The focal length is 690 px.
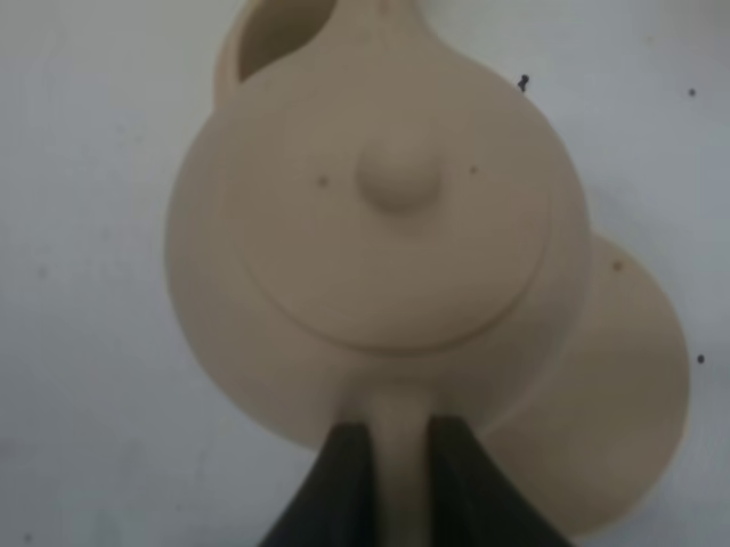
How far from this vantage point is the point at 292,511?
8.8cm

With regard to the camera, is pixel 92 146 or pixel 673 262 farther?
pixel 673 262

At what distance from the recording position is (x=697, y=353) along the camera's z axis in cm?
26.1

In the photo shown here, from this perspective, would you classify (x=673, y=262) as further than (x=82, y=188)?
Yes

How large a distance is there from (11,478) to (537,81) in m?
0.22

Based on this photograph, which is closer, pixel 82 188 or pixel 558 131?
pixel 82 188

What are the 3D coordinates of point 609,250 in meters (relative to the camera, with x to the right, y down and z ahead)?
(0.087, -0.009, 0.250)

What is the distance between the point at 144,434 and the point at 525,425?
127mm

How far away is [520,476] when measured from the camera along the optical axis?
0.24 meters

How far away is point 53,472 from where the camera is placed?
22.2cm

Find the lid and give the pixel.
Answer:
[394, 184]

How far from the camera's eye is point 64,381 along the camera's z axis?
0.22 m

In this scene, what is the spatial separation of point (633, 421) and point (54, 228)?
0.675 feet

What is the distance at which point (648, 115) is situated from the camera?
26.3cm

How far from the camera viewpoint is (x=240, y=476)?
0.23 m

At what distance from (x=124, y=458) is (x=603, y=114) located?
0.21m

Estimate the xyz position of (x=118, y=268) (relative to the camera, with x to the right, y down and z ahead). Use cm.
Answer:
(-8.1, -0.2, 22.8)

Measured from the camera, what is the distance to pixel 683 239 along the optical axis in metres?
0.26

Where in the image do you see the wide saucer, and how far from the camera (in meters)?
(627, 386), 0.246 meters
